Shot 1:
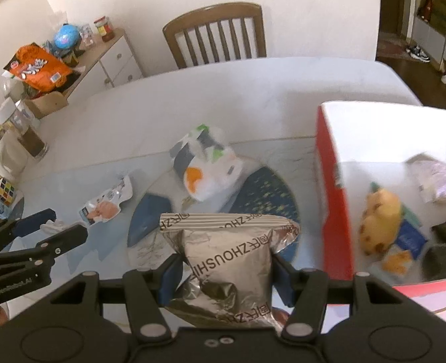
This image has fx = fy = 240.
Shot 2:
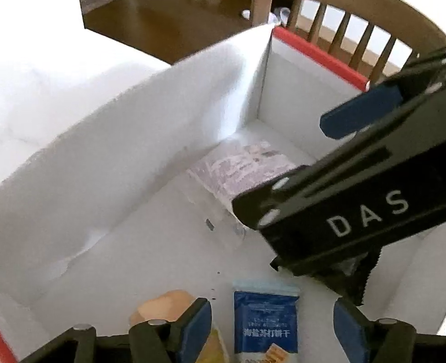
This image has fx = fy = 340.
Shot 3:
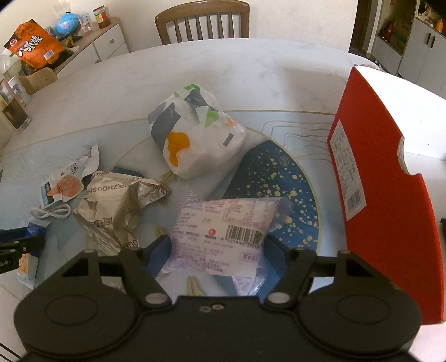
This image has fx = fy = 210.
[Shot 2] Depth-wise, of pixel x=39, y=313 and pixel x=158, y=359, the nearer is pixel x=158, y=359.
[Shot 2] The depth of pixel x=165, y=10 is 2.005 meters.
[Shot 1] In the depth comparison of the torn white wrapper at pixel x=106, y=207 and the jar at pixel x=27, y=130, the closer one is the torn white wrapper.
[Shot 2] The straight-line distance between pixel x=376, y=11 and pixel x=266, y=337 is 0.634 meters.
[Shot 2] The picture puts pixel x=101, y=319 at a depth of 0.221 meters.
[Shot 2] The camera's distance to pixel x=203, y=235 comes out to 0.263 meters.
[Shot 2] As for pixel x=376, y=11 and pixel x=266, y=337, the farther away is pixel x=376, y=11.
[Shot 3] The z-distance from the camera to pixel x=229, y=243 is 0.124 meters.
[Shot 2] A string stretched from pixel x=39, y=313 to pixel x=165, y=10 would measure 2.169 meters.
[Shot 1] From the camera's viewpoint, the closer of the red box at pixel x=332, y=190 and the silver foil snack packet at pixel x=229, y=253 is the silver foil snack packet.
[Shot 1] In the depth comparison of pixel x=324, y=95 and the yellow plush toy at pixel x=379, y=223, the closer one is the yellow plush toy at pixel x=379, y=223.
